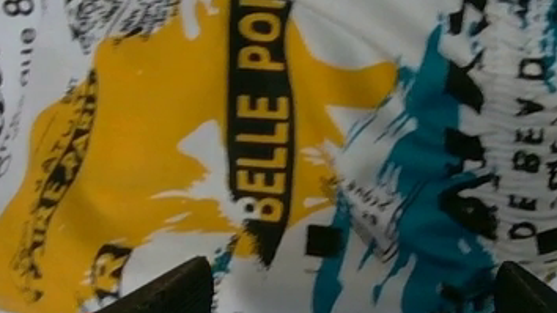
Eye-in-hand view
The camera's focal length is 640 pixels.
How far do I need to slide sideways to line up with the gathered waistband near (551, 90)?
4.6 cm to the right.

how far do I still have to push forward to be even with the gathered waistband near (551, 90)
3.0 cm.

